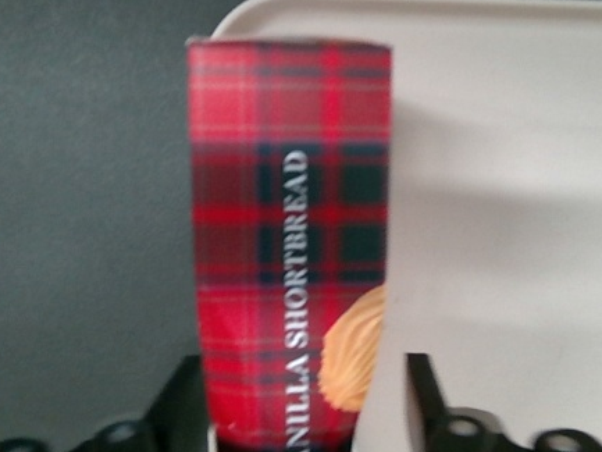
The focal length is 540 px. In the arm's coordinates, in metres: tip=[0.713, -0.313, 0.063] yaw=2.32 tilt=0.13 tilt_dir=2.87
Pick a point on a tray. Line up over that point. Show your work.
Tray: pixel (588, 206)
Where the gripper would land: (301, 371)
Error right in the picture ≈ 0.122 m
Error up in the picture ≈ 0.042 m
Picture right, in the arm's axes = (cos(yaw), sin(yaw)) = (cos(2.32), sin(2.32)) = (-0.681, 0.732)
Picture up, in the arm's axes = (-sin(yaw), cos(yaw)) = (-0.732, -0.681)
Move = error right × picture right + error up × picture up = 0.122 × (-0.681, 0.732) + 0.042 × (-0.732, -0.681) = (-0.114, 0.061) m
Goal = tip + move = (0.713, -0.313) + (-0.114, 0.061) = (0.599, -0.252) m
Distance to move = √((-0.114)² + 0.061²) = 0.129 m
Lined up to begin with (within 0.02 m)? 0.129 ≥ 0.02, so no
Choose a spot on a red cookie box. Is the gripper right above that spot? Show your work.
Red cookie box: pixel (294, 274)
Where the gripper would land: (301, 371)
Error right in the picture ≈ -0.003 m
Error up in the picture ≈ 0.042 m
Picture right, in the arm's axes = (cos(yaw), sin(yaw)) = (cos(2.32), sin(2.32)) = (-0.681, 0.732)
Picture up, in the arm's axes = (-sin(yaw), cos(yaw)) = (-0.732, -0.681)
Move = error right × picture right + error up × picture up = -0.003 × (-0.681, 0.732) + 0.042 × (-0.732, -0.681) = (-0.029, -0.031) m
Goal = tip + move = (0.713, -0.313) + (-0.029, -0.031) = (0.684, -0.344) m
Distance to move = √((-0.029)² + (-0.031)²) = 0.042 m
Lined up (within 0.02 m)? 0.042 ≥ 0.02, so no
